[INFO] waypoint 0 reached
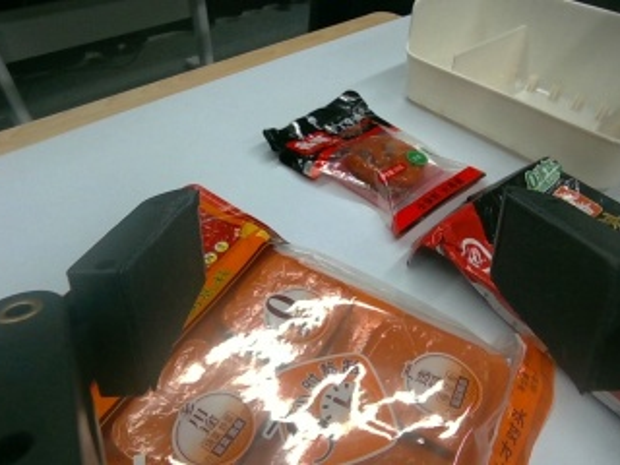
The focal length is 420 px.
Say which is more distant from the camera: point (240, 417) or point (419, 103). Point (419, 103).
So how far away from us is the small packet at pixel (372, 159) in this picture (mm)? Roughly 321 millimeters.
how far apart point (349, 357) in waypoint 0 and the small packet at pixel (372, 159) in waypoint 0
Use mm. Roughly 166 millimeters.
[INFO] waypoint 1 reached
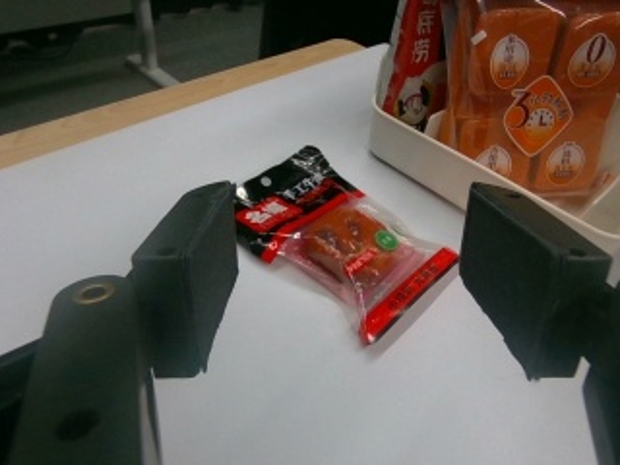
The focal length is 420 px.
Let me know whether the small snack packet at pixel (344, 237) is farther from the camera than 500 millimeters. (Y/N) N.
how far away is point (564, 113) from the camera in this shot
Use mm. Roughly 324 millimeters.
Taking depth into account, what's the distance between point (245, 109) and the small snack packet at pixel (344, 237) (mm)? Roughly 210 millimeters.
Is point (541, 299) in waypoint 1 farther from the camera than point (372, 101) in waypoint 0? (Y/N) N.
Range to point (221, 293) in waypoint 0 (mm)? Roughly 238 millimeters.
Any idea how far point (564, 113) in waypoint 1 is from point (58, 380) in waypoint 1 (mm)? Roughly 373 millimeters.
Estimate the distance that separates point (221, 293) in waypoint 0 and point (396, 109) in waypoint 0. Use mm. Roughly 278 millimeters.
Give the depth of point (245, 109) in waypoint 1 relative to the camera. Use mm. Roughly 426 millimeters.
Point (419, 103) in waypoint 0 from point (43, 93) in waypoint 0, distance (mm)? Roughly 1860 millimeters.
